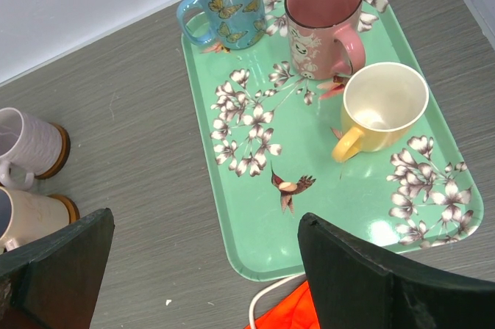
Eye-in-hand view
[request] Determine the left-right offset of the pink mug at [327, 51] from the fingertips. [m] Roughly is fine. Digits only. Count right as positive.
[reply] 0.15
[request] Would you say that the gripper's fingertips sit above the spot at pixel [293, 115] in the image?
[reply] no
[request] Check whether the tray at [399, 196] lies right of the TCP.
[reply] yes
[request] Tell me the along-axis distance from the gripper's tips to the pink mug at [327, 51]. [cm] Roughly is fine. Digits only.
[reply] 29
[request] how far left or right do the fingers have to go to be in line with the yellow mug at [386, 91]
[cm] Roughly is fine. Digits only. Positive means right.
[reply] 21
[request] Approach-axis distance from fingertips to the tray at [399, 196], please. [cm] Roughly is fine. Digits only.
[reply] 16
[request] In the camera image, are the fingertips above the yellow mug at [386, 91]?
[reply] no
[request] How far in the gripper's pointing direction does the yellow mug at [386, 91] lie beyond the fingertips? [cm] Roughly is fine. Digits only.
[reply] 23
